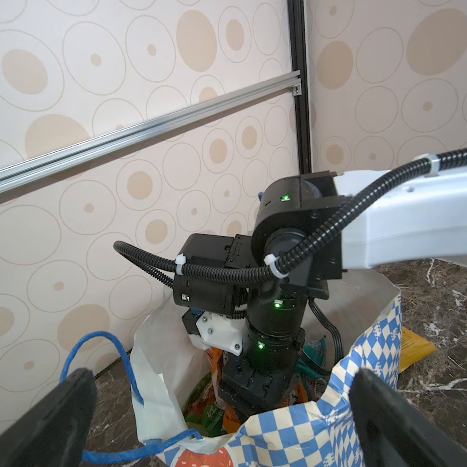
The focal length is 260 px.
- the bag @ (305, 433) relative offset (hand frame): right by 57 mm, then down by 112 mm, then forward by 41 mm
